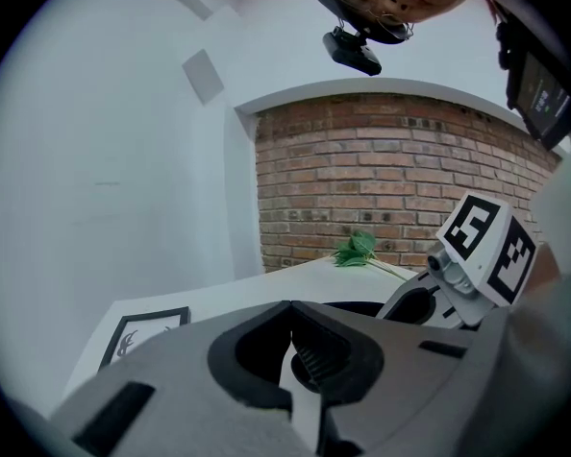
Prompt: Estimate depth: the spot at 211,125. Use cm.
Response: Somewhere near 51.8 centimetres.

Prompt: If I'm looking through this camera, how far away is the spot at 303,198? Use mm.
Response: Looks like 637 millimetres.

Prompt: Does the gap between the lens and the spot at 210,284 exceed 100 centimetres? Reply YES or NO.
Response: NO

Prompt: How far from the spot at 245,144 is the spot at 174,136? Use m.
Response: It comes to 0.315 metres.

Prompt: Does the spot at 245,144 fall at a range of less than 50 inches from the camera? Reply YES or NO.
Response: YES

